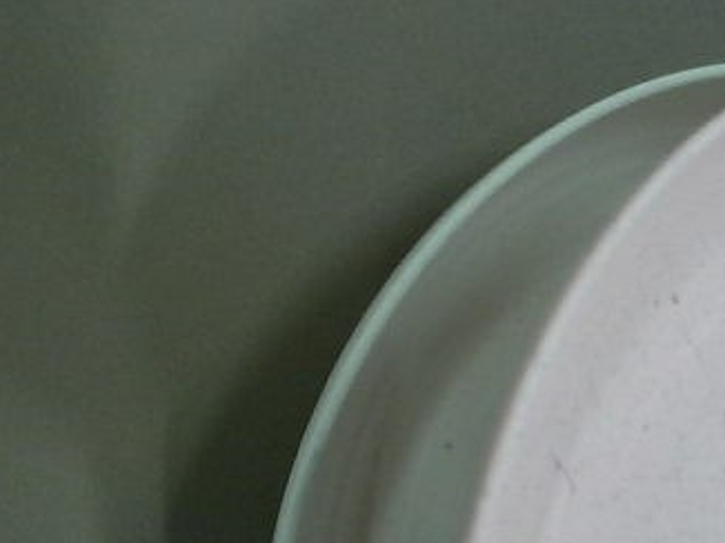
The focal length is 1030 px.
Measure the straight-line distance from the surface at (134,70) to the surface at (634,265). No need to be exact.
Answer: 4in
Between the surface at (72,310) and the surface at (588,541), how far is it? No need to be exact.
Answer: 4in
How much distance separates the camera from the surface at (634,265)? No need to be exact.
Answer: 7in
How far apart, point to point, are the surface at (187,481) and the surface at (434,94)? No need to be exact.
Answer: 4in
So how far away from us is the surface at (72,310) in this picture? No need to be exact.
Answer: 8in
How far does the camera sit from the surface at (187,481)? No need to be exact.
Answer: 8in
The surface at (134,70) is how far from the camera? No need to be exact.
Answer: 7in
